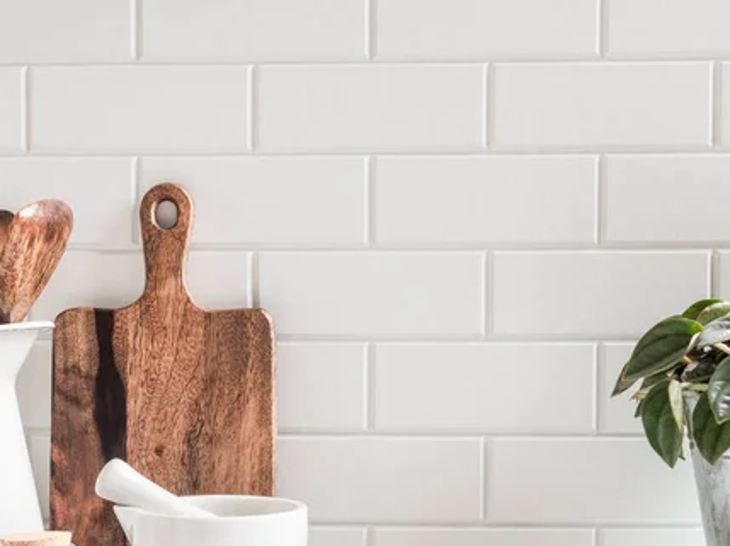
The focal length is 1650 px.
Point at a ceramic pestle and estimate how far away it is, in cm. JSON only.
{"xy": [142, 492], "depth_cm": 129.9}
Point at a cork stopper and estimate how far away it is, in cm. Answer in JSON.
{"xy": [36, 541], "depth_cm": 124.5}
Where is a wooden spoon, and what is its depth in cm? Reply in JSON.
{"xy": [31, 255], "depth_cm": 138.3}
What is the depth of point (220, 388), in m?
1.448
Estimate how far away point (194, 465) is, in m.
1.448
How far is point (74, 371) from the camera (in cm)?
144.9
